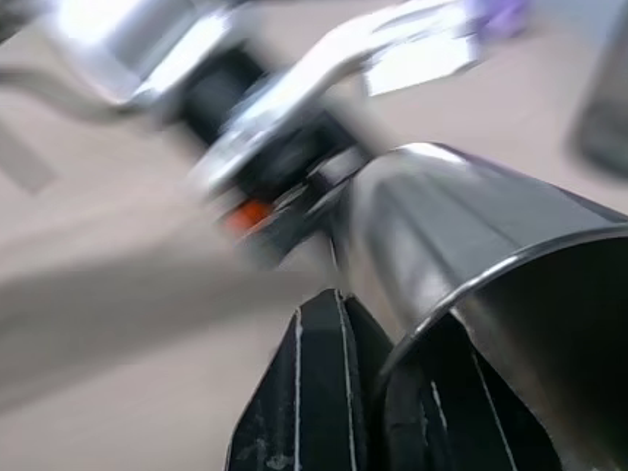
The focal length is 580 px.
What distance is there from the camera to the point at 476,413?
63 millimetres

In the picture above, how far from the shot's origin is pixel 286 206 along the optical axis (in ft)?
0.708

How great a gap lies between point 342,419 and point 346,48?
6.18 inches

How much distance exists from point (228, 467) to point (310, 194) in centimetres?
16.0

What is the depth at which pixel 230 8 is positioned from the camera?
0.696 ft

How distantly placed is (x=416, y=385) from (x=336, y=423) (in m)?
0.012

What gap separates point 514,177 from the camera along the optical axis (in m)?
0.088

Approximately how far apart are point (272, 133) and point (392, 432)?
0.499 ft

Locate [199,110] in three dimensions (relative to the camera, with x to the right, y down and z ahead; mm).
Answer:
(-43, -47, 214)

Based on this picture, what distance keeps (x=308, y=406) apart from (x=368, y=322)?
0.058 ft

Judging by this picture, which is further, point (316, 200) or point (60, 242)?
point (60, 242)

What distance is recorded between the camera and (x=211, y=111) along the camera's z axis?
0.698 feet

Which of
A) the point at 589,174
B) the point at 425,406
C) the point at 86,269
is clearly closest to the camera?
the point at 425,406

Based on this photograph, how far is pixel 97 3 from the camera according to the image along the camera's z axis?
0.676ft

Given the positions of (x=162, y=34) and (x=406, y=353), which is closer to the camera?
(x=406, y=353)

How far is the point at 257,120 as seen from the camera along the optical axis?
20.1 cm

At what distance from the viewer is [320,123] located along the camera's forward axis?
0.688 ft

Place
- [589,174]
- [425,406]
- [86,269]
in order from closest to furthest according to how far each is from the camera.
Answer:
1. [425,406]
2. [86,269]
3. [589,174]

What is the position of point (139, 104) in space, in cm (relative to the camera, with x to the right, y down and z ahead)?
(-6.5, -4.9, 21.2)

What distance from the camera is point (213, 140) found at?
0.705 feet

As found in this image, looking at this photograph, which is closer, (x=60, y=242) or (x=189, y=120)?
(x=189, y=120)

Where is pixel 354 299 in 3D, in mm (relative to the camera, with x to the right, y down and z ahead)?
(6, 10, 85)

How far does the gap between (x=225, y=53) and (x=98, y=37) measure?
0.047m
